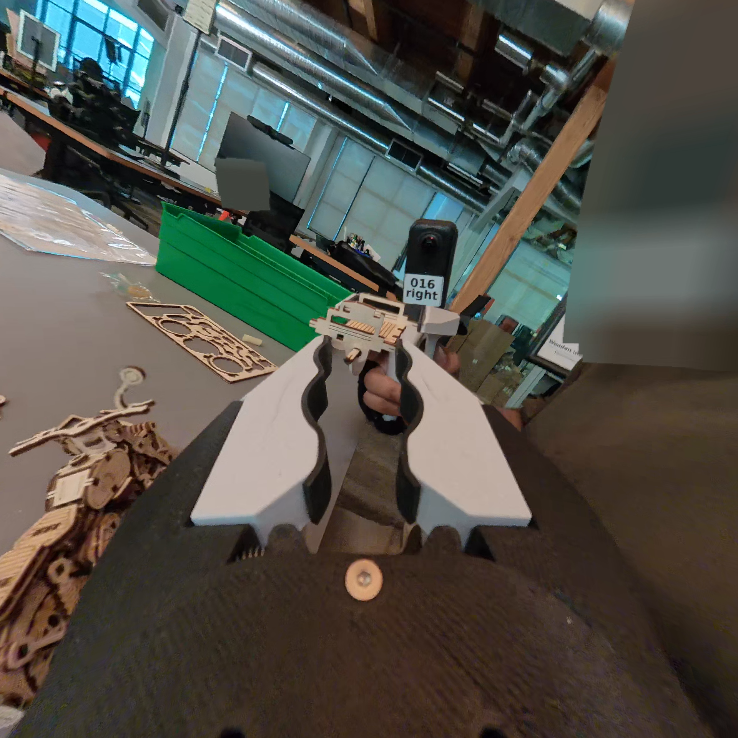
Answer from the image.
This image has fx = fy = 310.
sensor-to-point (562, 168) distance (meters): 2.37
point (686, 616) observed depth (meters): 0.12
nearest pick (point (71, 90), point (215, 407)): point (215, 407)
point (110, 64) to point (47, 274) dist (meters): 7.57
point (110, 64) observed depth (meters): 4.90
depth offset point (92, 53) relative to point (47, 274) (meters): 4.52
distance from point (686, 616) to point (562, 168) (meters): 3.09
